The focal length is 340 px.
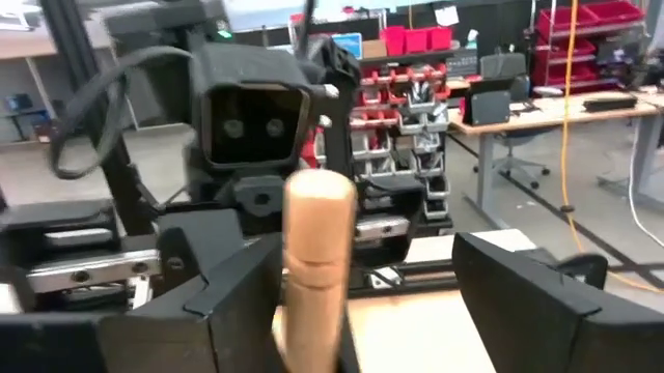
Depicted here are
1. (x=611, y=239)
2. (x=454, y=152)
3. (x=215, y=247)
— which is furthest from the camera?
(x=454, y=152)

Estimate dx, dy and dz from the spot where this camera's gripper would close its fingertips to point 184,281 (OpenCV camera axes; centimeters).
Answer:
(-6.8, 1.7, 1.7)

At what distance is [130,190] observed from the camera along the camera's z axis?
552mm

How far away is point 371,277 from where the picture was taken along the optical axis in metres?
0.626

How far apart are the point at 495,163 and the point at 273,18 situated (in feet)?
11.087

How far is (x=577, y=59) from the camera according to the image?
15.194 feet

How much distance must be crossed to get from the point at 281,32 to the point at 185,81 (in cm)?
478.0

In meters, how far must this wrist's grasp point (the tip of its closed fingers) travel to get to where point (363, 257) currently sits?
0.086

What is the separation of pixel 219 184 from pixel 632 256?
8.933 ft

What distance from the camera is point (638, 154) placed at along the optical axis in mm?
2576

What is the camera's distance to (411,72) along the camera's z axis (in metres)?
2.210

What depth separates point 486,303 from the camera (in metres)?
0.084

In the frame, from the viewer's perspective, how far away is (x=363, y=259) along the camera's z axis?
19.1 cm

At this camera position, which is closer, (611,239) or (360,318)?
(360,318)

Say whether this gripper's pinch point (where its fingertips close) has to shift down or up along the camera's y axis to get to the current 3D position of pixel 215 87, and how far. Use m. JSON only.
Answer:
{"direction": "up", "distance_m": 0.057}

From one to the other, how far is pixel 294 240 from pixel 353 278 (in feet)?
1.878

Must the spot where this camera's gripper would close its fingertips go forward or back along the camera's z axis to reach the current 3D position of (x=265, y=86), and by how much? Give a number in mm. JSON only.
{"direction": "forward", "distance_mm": 26}

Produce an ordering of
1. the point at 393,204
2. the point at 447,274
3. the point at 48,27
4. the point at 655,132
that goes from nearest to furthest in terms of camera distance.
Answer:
the point at 393,204 → the point at 48,27 → the point at 447,274 → the point at 655,132

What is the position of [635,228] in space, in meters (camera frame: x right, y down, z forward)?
(2.123, 0.279, 2.315)

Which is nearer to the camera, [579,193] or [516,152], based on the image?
[579,193]

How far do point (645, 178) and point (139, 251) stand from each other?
139.52 inches

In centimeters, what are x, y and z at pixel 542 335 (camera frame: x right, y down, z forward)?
(4.1, 2.9, 6.4)

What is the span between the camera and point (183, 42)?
17.5cm

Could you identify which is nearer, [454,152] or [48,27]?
[48,27]

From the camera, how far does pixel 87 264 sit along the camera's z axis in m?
0.127

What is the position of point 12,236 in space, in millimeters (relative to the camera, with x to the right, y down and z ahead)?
(-113, 17, 116)

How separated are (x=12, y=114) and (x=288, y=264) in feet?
20.538
